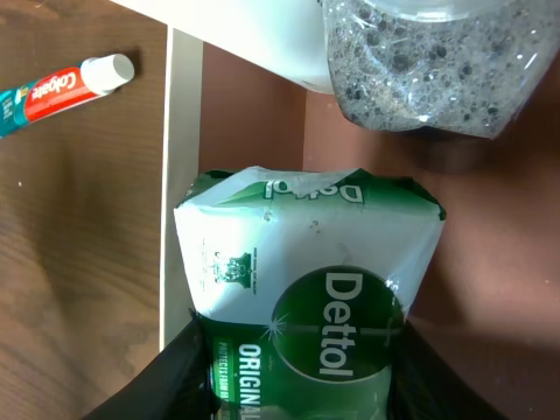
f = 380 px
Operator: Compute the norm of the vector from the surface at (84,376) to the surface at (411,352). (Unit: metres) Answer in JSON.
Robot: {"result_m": 0.271}
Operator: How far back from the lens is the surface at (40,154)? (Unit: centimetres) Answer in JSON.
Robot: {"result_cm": 28.2}
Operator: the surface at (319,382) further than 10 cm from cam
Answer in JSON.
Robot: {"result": false}
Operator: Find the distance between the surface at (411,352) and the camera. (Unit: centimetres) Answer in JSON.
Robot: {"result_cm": 7.3}
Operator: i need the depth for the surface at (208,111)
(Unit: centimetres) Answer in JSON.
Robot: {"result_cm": 12.2}
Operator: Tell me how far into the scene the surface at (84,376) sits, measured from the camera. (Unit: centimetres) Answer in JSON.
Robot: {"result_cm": 27.1}
